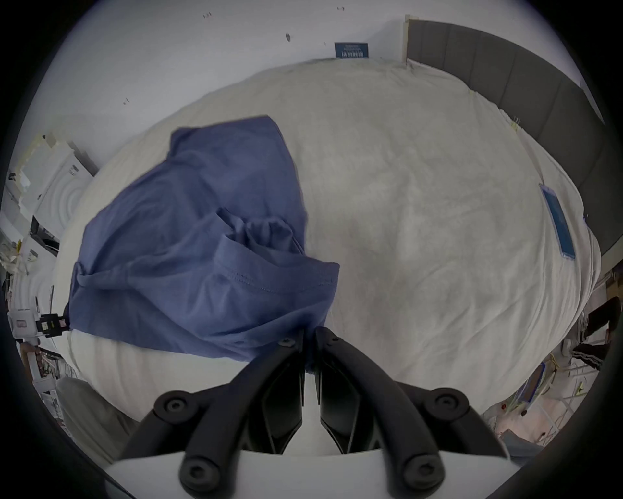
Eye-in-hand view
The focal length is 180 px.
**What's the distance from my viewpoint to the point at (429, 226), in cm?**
The point at (429, 226) sits about 15.3 centimetres away.

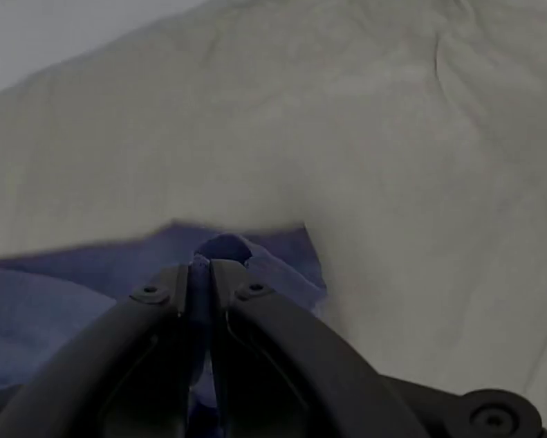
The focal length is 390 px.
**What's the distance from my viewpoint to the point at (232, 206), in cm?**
The point at (232, 206) sits about 43.0 centimetres away.

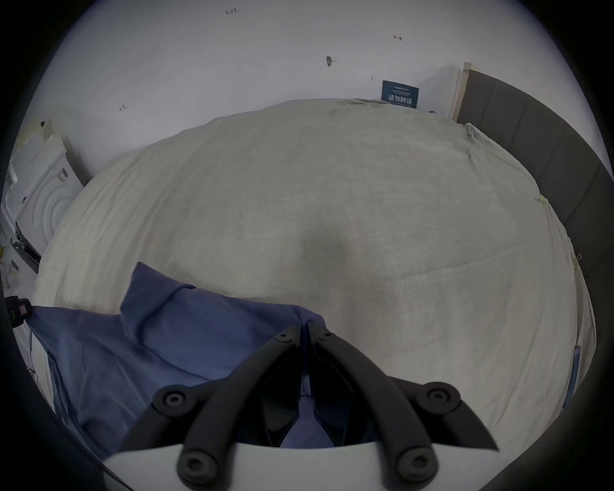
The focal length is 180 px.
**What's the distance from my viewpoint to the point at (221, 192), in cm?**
The point at (221, 192) sits about 22.2 centimetres away.

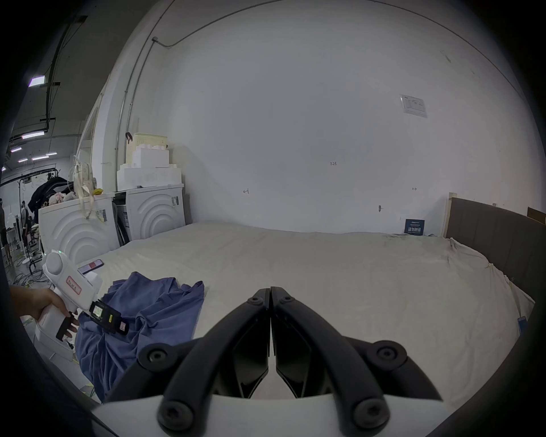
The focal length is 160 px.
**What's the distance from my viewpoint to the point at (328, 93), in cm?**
The point at (328, 93) sits about 86.8 centimetres away.

